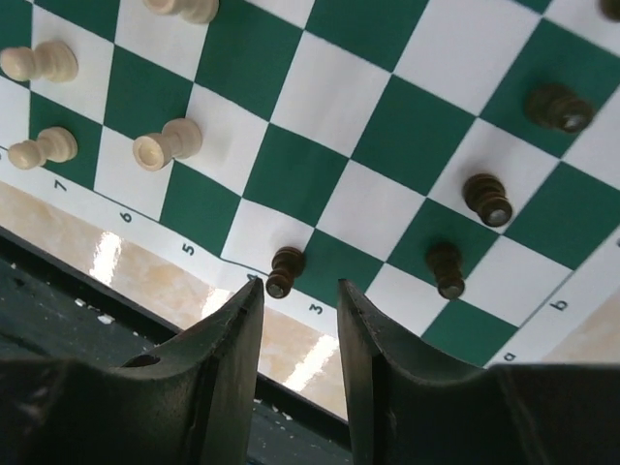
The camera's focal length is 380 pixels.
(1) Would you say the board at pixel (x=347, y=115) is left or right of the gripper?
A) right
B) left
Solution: A
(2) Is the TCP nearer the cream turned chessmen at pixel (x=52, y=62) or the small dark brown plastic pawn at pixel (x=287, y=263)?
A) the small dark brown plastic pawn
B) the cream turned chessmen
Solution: A
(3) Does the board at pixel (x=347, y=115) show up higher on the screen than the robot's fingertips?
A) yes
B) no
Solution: A
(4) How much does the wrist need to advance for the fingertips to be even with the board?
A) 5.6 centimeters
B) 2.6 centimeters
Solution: A
